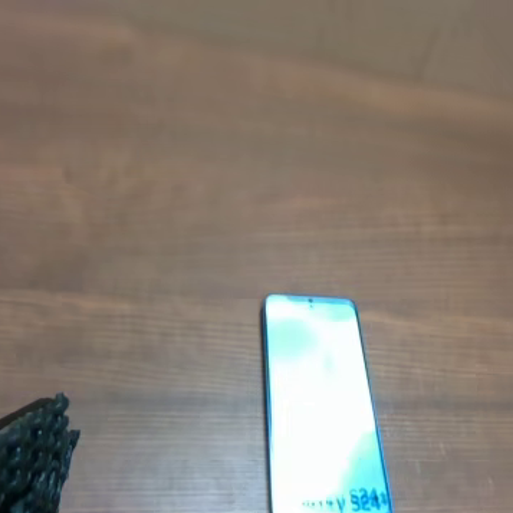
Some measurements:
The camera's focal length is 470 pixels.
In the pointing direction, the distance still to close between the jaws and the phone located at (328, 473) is 0.134m.
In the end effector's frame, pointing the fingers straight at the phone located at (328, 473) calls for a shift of 0.023m right and 0.178m down.
